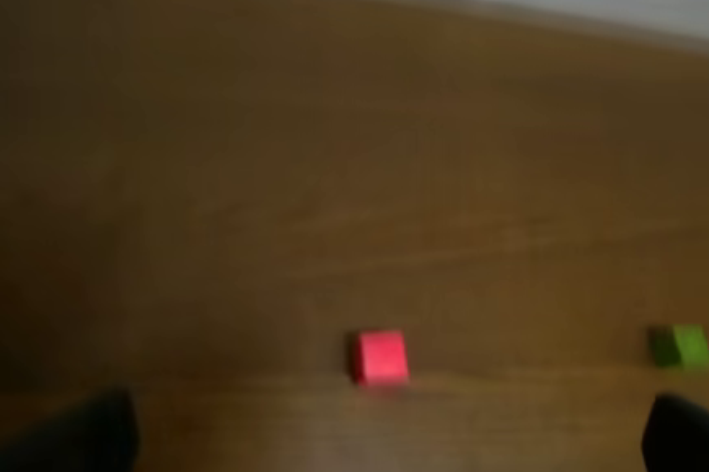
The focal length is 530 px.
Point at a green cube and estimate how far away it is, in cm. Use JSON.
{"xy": [678, 345], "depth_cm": 37.9}
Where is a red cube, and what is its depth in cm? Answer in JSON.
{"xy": [382, 365], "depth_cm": 32.8}
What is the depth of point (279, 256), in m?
0.360
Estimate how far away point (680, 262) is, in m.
0.453
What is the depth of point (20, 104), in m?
0.361
